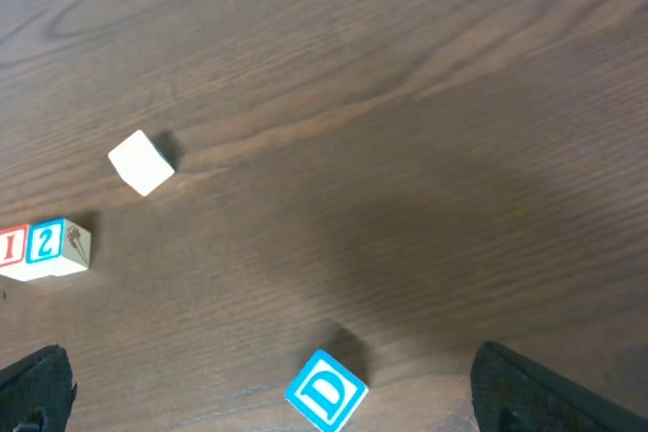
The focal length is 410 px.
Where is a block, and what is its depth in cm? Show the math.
Position in the image: (326, 392)
Opposite edges: (300, 373), (350, 414)
Size in pixels = √((350 - 300)² + (414 - 373)²) = 65 px
Physical size ≈ 3.0 cm
Distance = focal length × physical size / size in pixels = 410 × 3.0 / 65 = 18.9 cm
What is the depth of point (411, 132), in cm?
27.2
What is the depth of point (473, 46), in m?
0.28
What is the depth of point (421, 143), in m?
0.27
